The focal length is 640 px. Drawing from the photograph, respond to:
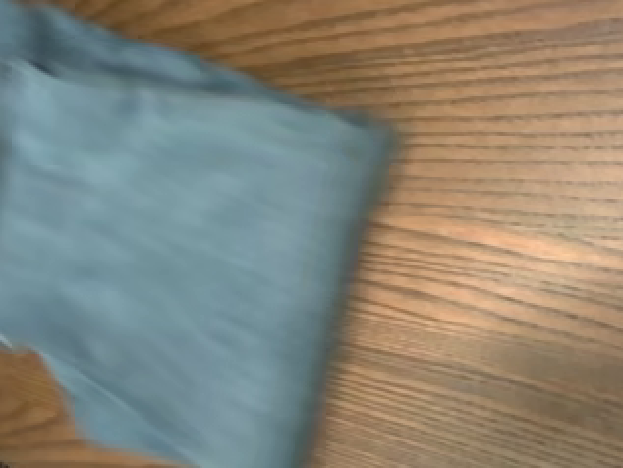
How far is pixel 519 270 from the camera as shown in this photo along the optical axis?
0.31 metres

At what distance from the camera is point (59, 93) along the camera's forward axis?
0.41 metres

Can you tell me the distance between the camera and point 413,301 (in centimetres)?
32.9

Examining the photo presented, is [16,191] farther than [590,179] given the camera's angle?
Yes

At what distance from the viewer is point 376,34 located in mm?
348

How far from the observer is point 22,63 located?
41.2 cm

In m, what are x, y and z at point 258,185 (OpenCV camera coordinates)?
(-0.030, -0.027, 0.371)

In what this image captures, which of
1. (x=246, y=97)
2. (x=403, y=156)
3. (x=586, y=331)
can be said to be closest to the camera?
(x=586, y=331)

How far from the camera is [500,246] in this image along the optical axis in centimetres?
31.3

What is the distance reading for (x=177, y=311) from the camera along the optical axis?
38.6 cm

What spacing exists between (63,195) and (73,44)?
0.322 ft

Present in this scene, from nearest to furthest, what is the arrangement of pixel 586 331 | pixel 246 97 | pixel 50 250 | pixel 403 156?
pixel 586 331 < pixel 403 156 < pixel 246 97 < pixel 50 250

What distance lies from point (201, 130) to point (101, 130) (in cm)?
6.7

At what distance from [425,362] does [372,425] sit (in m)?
0.04

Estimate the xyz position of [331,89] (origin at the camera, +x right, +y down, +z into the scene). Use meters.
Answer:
(0.011, -0.080, 0.357)

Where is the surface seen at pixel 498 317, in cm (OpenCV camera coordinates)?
(9.2, 4.1, 31.1)

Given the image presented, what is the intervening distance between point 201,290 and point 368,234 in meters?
0.11

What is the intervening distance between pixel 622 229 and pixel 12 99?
0.37m

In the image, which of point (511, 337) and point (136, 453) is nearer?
point (511, 337)

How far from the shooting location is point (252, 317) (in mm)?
367

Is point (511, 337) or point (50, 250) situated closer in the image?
point (511, 337)

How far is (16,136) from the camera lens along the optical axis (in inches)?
16.52

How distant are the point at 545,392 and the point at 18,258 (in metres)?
0.34
